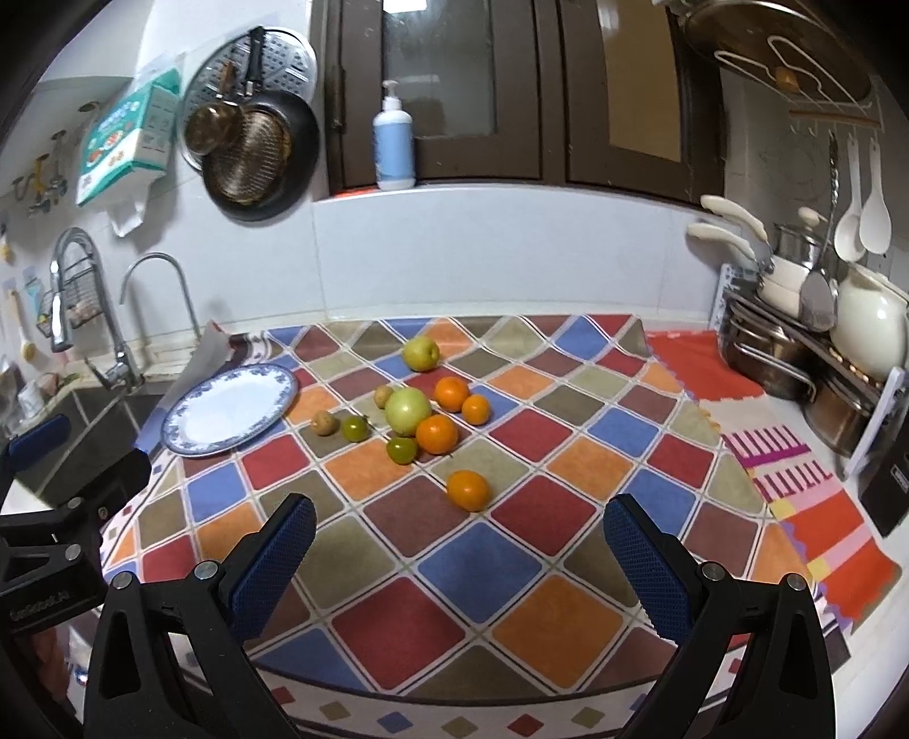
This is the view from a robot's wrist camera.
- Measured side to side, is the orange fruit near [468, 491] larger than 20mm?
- yes
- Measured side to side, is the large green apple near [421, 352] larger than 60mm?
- no
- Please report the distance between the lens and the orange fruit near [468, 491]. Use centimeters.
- approx. 27.3cm
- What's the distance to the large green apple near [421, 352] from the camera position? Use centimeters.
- approx. 45.7cm
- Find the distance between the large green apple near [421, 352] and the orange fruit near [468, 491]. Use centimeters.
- approx. 23.4cm
